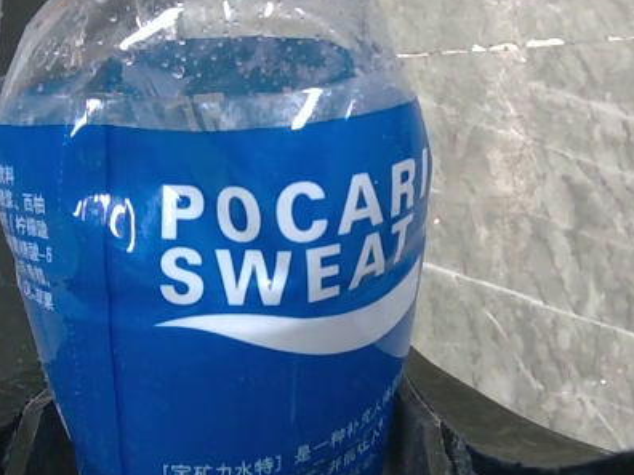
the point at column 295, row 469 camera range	7.5 centimeters
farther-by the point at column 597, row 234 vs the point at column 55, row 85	25.0 centimeters
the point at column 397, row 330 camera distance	8.2 centimeters
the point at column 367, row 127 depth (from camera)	6.5 centimeters
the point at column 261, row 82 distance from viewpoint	6.5 centimeters
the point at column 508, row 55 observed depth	34.0 centimeters
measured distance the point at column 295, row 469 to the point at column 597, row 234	28.2 centimeters
